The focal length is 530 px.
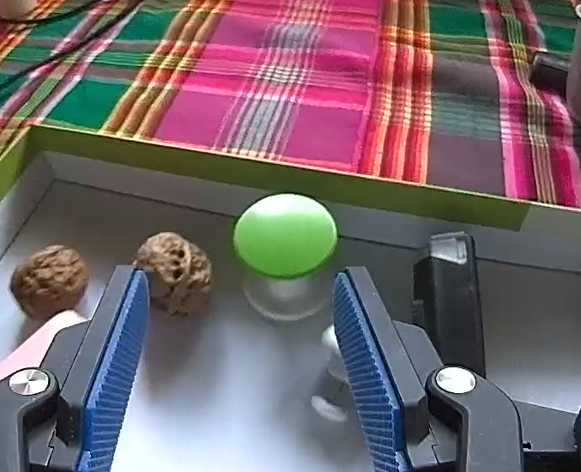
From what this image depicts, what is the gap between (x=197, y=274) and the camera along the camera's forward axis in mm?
173

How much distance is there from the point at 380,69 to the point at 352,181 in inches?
4.36

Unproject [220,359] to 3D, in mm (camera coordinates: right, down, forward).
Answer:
(-23, 42, 176)

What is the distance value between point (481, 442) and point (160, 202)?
6.82 inches

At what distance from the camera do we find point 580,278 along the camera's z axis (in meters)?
0.184

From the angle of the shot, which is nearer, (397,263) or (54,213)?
(397,263)

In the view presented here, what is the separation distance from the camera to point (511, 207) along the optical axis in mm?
168

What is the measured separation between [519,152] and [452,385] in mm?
177

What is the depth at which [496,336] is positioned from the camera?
0.175 m

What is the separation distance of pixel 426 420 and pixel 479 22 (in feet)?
0.941

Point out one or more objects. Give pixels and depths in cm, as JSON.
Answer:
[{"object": "green-capped mushroom lamp", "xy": [285, 251], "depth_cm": 16.5}]

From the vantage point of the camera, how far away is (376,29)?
0.958ft

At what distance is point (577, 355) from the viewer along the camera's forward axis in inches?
6.55

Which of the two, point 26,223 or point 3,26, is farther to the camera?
point 3,26

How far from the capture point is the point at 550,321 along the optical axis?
175 millimetres

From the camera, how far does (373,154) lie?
230 millimetres

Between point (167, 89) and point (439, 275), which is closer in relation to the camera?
point (439, 275)

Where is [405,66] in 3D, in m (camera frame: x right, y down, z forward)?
(0.062, -0.087, 0.262)
